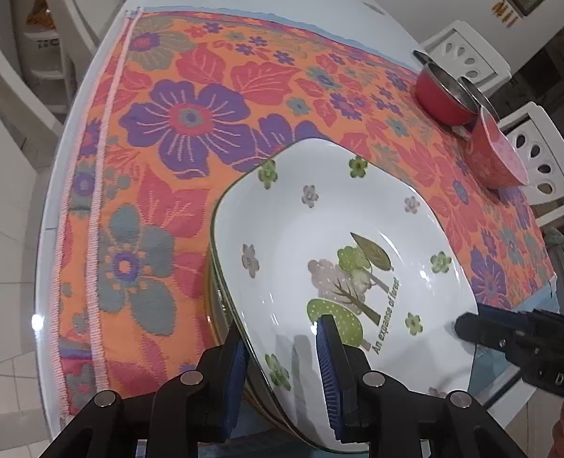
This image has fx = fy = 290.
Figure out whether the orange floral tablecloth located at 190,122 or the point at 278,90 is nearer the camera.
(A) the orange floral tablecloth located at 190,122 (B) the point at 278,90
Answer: (A)
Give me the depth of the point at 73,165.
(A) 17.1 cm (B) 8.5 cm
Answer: (A)
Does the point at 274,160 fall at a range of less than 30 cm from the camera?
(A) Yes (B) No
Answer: (A)
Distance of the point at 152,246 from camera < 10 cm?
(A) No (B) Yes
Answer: (A)
